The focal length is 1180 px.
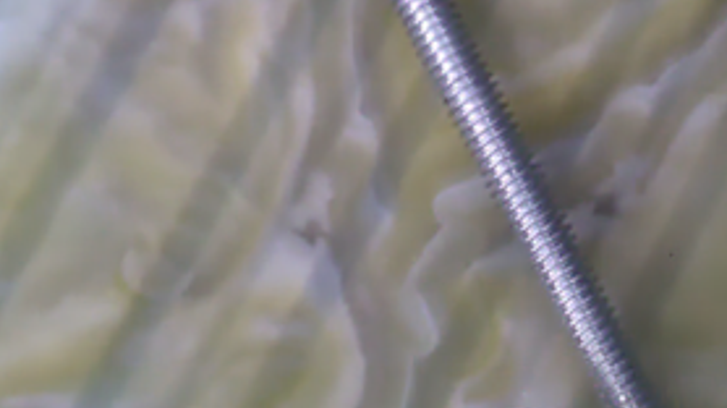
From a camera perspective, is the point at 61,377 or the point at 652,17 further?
the point at 61,377

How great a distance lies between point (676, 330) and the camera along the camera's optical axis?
31.3cm

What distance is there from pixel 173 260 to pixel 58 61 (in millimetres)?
63

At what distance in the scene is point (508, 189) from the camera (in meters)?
0.296

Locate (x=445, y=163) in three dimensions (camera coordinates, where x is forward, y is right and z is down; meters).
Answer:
(0.322, 0.022, -0.011)

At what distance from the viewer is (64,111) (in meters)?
0.340

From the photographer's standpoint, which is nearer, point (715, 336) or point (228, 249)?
point (715, 336)

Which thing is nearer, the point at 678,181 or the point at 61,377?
the point at 678,181

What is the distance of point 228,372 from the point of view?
1.088 feet

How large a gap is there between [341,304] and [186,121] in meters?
0.066

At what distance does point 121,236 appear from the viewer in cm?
33.7

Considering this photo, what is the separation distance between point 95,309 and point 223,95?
6.7 cm

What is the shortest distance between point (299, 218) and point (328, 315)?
27 mm

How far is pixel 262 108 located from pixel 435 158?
0.049m

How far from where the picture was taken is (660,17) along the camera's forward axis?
12.33 inches

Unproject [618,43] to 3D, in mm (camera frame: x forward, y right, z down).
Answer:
(315, 69, -44)

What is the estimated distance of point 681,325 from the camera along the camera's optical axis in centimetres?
31.2

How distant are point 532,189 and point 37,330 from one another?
14.1 cm

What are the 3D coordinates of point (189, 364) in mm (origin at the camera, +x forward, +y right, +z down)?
(333, -46, 43)

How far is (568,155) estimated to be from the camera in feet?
1.042

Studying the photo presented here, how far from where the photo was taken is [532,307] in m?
0.318
